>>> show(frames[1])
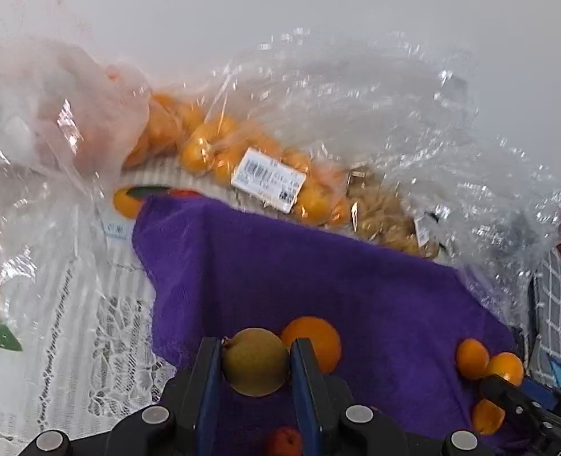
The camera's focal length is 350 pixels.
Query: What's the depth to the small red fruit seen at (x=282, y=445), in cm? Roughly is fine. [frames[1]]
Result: 16
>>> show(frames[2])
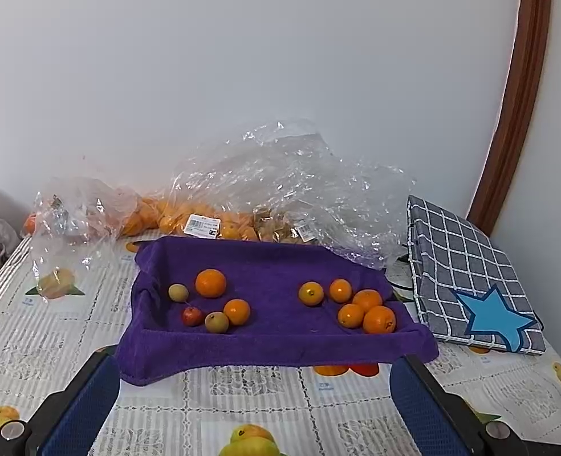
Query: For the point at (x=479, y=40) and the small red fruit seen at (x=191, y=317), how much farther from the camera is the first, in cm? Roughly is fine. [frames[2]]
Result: 20
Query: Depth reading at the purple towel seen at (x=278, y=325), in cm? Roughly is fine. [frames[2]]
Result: 42
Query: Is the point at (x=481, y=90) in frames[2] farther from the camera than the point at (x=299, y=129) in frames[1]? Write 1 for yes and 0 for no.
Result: 1
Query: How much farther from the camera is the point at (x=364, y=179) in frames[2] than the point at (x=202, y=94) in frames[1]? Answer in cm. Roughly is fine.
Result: 20
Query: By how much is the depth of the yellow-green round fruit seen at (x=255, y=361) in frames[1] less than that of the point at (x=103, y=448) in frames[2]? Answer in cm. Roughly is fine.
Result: 12
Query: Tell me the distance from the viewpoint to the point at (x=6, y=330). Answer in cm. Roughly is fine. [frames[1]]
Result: 15
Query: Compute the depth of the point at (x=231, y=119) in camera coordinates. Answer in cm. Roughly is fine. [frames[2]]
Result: 61
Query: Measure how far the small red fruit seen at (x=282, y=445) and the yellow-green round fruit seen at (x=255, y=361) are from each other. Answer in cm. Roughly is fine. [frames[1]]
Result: 8
